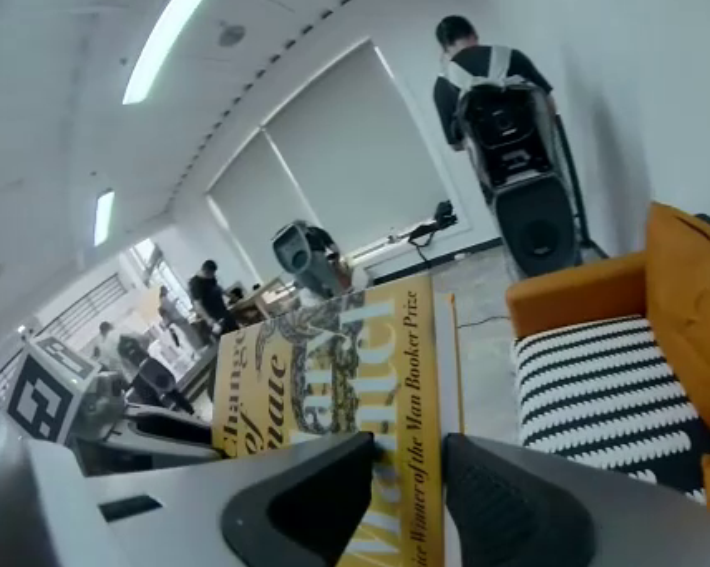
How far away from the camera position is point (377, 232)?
10.142 ft

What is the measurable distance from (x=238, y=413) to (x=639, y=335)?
88.3 cm

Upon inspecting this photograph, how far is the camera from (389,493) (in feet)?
0.291

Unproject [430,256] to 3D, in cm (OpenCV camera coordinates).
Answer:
(83.0, -31.9, 272.1)

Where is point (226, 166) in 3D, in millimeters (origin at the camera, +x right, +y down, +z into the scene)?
(-1937, -1729, 3573)

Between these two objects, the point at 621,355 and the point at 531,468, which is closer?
the point at 531,468

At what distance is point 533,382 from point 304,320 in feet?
2.284

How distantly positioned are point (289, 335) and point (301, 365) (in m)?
0.020

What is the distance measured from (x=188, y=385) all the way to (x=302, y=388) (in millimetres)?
4971

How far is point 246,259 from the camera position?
4.410 meters

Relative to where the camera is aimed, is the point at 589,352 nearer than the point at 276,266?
Yes

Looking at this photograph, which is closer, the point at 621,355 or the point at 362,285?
the point at 621,355

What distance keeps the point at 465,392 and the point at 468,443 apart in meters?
1.198

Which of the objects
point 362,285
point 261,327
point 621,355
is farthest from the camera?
point 362,285

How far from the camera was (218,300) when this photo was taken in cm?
320.2

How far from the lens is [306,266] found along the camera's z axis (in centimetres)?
214.8

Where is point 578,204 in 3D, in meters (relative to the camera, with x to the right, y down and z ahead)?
(1.584, -0.645, 1.370)

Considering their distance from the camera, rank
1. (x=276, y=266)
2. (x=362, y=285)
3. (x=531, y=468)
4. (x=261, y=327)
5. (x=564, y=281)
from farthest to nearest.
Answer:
(x=276, y=266) > (x=362, y=285) > (x=564, y=281) > (x=261, y=327) > (x=531, y=468)

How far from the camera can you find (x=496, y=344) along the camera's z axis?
3.997ft

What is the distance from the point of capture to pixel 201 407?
3180 mm

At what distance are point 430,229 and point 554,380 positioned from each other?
91.03 inches

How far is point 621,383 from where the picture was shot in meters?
0.350

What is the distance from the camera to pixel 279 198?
3.514m
